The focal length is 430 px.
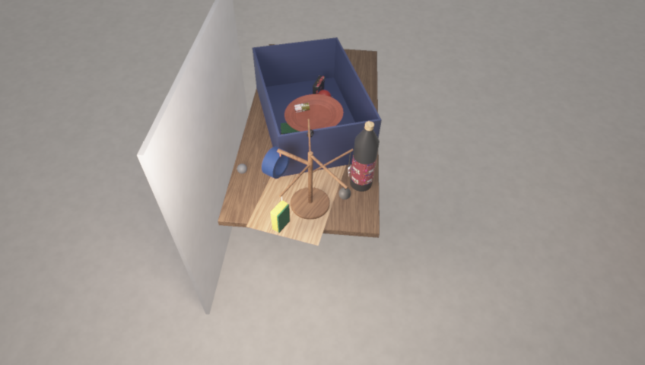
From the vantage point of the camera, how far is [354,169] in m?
1.607

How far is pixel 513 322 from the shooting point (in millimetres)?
2211

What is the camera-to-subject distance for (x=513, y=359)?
2089 millimetres

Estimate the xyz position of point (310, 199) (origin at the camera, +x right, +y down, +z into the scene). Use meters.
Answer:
(-0.044, 0.064, 1.593)

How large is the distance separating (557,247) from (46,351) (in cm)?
278.5

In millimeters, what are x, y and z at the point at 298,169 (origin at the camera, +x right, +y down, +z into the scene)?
(-96, -50, 1709)

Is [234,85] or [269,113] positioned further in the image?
[234,85]

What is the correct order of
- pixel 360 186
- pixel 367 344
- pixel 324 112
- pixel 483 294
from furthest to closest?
pixel 483 294 > pixel 367 344 > pixel 324 112 > pixel 360 186

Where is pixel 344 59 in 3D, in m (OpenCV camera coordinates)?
(0.101, -0.551, 1.914)

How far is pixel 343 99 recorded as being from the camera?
203.8cm

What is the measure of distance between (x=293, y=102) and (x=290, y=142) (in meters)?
0.359

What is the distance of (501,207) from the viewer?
2707 mm

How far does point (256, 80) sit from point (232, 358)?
133.2 centimetres

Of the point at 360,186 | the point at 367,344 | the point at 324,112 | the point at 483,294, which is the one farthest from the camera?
the point at 483,294

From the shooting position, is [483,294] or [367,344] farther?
[483,294]

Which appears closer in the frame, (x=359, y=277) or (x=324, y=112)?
(x=324, y=112)

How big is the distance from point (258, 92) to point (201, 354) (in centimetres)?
128.8

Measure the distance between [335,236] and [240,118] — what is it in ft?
2.980

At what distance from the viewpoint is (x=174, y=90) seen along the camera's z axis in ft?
4.997

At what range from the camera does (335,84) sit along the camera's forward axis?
211.9 centimetres

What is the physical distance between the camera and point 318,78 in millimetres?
2026

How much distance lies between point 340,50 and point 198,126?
72.7cm

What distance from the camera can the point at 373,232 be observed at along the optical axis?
61.06 inches
